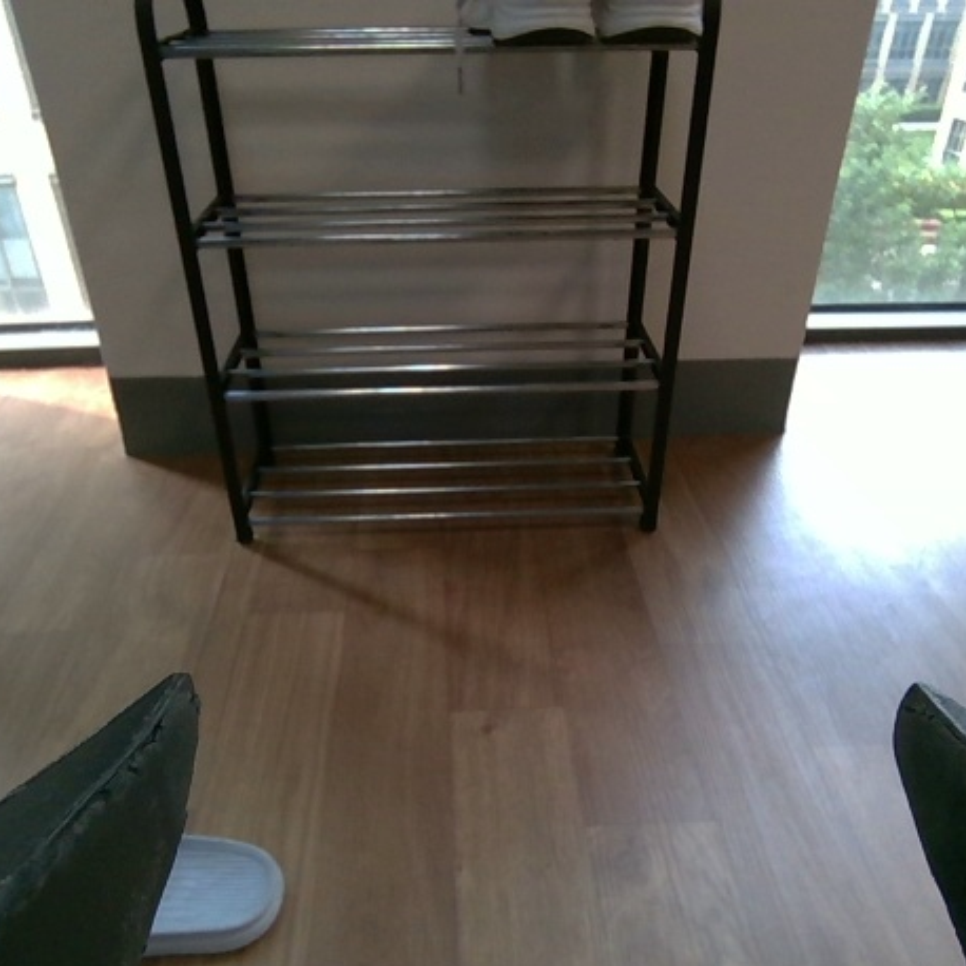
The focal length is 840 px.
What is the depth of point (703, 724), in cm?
76.2
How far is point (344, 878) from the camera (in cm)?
63.9
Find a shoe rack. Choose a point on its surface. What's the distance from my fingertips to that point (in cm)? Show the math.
Where the fingertips would meet: pixel (545, 705), depth ≈ 10.0 cm
Shoe rack: pixel (597, 473), depth ≈ 115.6 cm
Ahead = object depth − fingertip depth = 115.6 − 10.0 = 105.6 cm
Right of the fingertips ≈ 15.5 cm
Down from the fingertips ≈ -8.1 cm
Total distance = √(ahead² + right² + down²) = √(105.6² + 15.5² + (-8.1)²) = 107.0 cm
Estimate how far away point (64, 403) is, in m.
1.314
